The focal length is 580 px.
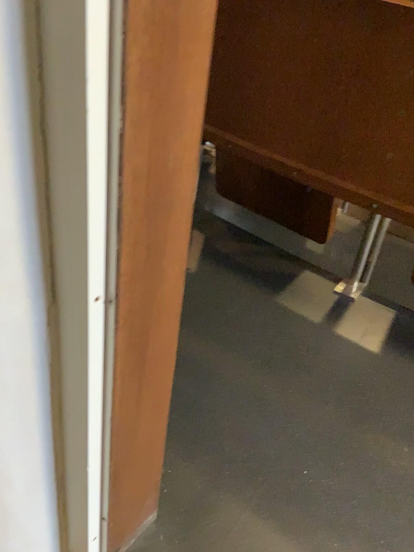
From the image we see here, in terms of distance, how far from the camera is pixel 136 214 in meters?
0.53

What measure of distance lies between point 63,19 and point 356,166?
1.04m

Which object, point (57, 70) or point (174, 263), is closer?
point (57, 70)

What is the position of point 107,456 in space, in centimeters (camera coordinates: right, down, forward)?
(-13, 23, 73)

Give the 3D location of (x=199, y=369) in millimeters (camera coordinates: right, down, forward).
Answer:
(-17, 198, 1229)

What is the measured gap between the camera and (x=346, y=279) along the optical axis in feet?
5.31

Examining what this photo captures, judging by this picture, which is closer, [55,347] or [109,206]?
[109,206]

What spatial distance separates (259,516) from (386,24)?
953mm

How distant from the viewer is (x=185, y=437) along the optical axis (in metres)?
1.08

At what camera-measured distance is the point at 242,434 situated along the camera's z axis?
1.11m

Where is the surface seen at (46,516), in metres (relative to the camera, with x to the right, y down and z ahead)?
(-0.22, 0.33, 0.80)

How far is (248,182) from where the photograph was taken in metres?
1.71

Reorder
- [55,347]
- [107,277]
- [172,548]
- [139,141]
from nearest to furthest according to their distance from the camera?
[139,141] < [107,277] < [55,347] < [172,548]

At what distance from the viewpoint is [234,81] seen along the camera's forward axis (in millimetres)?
1459

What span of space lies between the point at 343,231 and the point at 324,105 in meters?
1.18

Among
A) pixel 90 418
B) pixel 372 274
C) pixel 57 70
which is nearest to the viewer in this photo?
pixel 57 70

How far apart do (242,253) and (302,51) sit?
571 millimetres

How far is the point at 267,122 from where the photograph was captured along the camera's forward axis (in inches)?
57.2

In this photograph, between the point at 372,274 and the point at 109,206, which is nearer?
the point at 109,206

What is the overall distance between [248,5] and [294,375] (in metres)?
0.84

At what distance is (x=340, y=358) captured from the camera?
1326 millimetres

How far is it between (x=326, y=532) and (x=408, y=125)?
81cm

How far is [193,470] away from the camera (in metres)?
1.03
